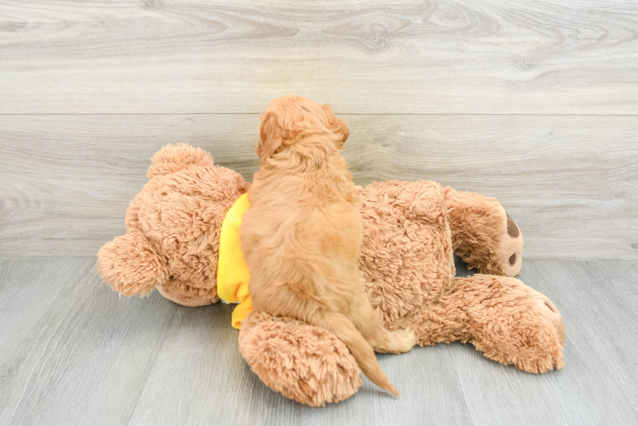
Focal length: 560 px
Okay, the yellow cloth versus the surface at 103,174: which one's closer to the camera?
yellow cloth
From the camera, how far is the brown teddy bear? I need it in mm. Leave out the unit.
728
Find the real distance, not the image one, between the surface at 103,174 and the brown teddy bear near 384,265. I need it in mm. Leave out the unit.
460
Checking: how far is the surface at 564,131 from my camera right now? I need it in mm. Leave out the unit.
825
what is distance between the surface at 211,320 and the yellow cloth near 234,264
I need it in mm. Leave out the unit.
124
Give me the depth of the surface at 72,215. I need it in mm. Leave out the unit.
898
